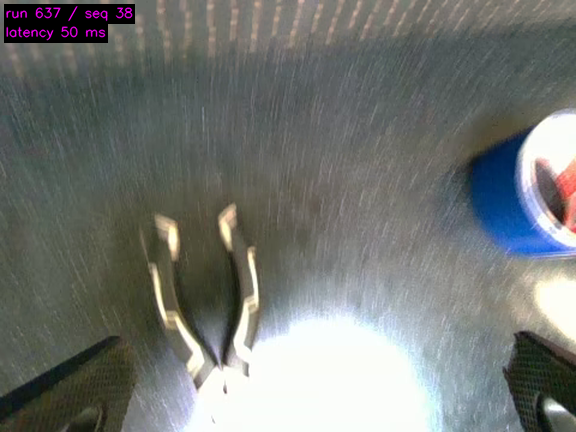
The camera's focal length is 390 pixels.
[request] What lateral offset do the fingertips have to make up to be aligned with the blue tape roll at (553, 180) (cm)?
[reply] Right: 19.0 cm.
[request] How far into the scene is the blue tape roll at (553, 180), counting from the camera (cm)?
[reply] 32.7 cm.
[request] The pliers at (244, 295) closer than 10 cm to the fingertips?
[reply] No.
